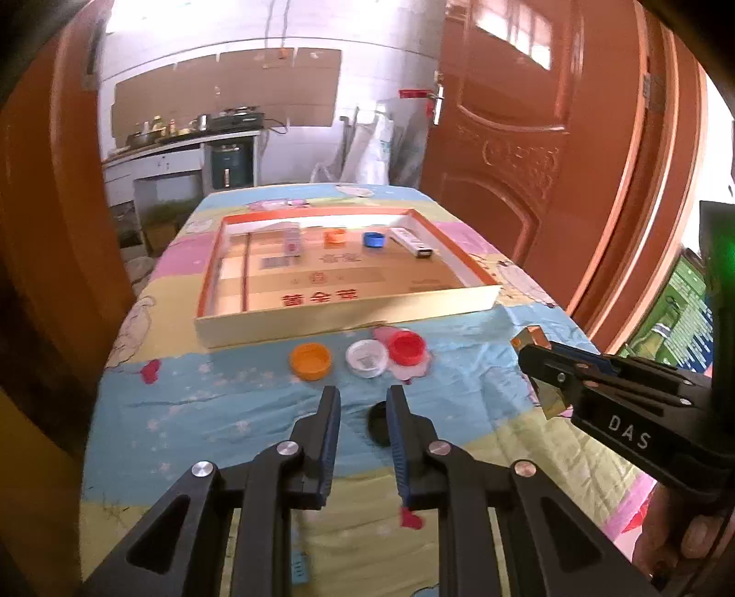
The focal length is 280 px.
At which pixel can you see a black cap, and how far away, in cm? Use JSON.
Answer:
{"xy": [378, 425], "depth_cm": 17.4}

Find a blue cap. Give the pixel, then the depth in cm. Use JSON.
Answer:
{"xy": [373, 239], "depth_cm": 35.8}

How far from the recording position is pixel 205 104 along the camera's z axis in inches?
51.58

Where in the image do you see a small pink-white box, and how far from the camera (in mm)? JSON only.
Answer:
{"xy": [292, 241], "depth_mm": 313}

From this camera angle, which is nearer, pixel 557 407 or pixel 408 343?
pixel 557 407

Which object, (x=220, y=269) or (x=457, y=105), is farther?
(x=457, y=105)

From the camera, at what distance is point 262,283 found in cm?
27.8

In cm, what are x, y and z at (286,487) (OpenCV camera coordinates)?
(-2.1, 4.4, 6.3)

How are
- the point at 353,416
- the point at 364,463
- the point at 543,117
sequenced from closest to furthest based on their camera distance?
the point at 364,463 → the point at 353,416 → the point at 543,117

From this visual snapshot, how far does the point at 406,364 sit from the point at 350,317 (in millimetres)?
62

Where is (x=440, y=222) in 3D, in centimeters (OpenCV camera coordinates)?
(14.5, -18.8, 50.4)

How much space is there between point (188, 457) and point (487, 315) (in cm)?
30.4

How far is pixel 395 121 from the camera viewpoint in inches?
68.04

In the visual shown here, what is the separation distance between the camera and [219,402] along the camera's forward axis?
0.579 ft

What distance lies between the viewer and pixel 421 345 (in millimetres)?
233

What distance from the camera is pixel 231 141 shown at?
50.85 inches

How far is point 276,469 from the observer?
6.5 centimetres

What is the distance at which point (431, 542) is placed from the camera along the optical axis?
4.84 inches

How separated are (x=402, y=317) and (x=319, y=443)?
0.635ft

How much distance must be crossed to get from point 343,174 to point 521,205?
123.6 centimetres

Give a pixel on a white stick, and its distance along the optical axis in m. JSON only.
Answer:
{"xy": [411, 241], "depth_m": 0.370}

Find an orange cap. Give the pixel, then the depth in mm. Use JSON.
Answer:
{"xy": [334, 237], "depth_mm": 361}

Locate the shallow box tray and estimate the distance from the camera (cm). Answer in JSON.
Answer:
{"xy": [345, 322], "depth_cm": 24.3}
